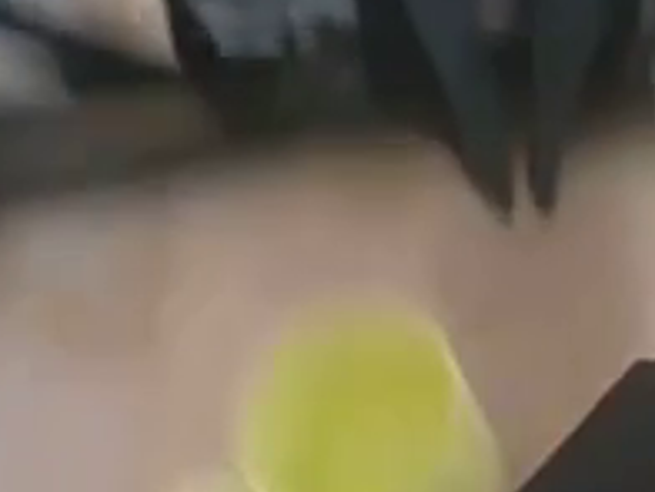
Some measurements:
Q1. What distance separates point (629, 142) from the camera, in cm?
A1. About 51.7 cm

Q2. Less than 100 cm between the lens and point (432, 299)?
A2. Yes

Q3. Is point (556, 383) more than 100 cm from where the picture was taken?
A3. No

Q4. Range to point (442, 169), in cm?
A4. About 54.5 cm

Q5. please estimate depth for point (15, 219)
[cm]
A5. About 62.0 cm

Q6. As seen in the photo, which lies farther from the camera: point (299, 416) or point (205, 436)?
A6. Point (205, 436)

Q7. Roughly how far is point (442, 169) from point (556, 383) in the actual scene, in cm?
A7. About 13.2 cm

